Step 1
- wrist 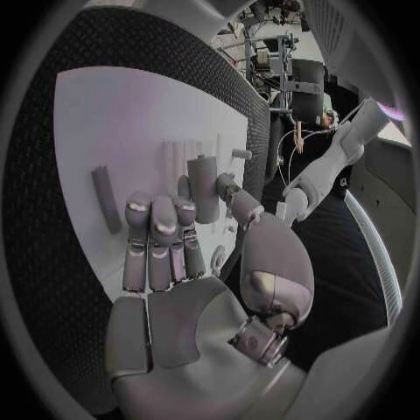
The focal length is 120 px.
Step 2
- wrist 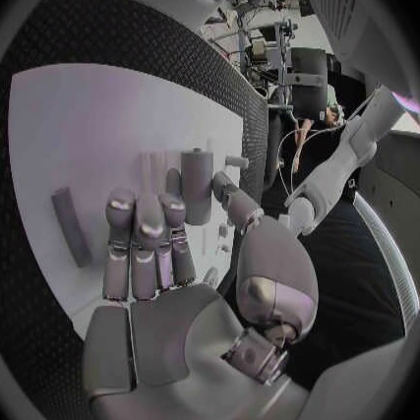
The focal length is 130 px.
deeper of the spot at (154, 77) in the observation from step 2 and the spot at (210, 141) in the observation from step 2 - the spot at (210, 141) in the observation from step 2
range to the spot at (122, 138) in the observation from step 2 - 9.3 cm
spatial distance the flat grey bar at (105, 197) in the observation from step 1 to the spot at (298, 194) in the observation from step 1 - 46.1 cm
